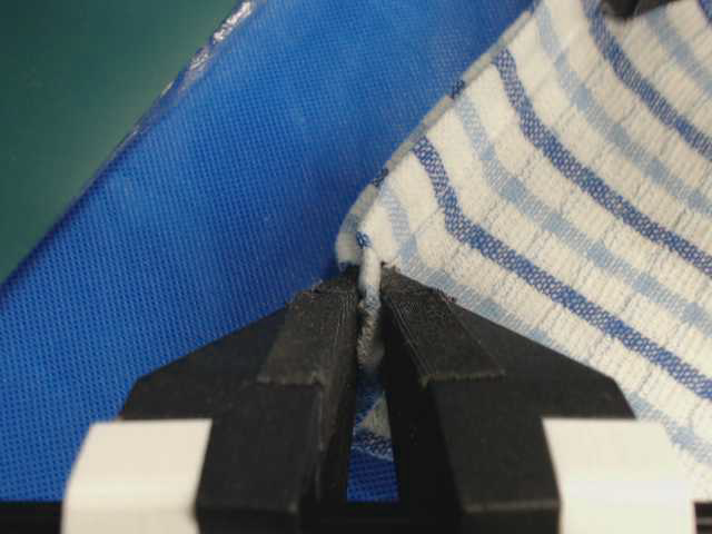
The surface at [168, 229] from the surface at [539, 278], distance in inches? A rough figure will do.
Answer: 4
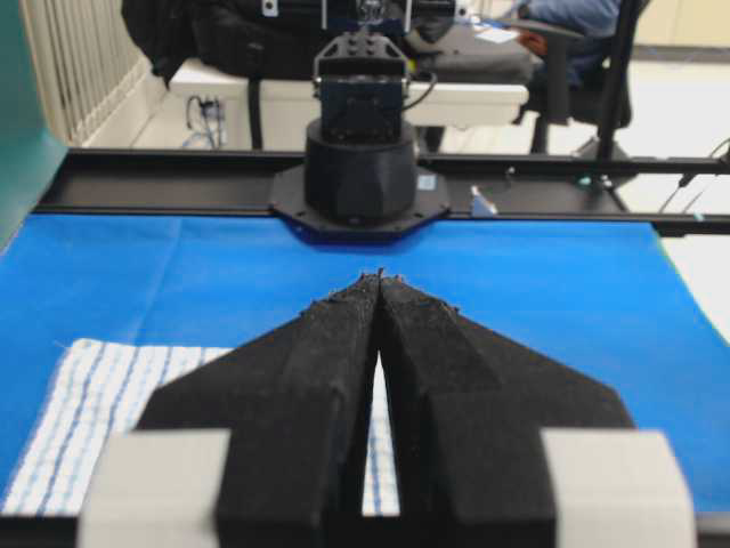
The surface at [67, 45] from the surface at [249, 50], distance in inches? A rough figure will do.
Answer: 20
